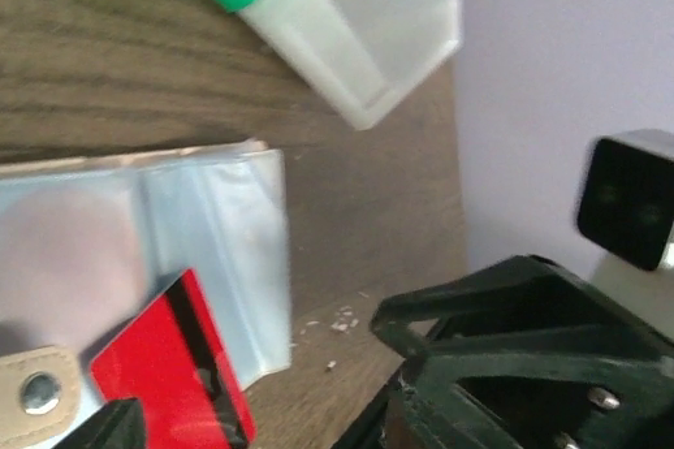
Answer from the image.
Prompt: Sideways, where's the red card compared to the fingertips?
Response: 33 mm left

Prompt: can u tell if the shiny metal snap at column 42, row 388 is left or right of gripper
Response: left

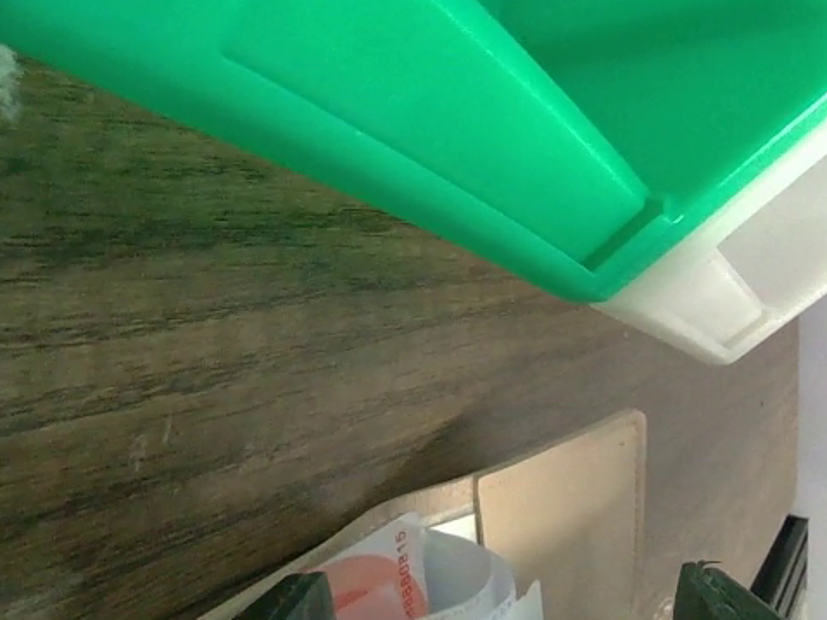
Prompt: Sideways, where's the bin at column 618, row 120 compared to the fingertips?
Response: 24 mm right

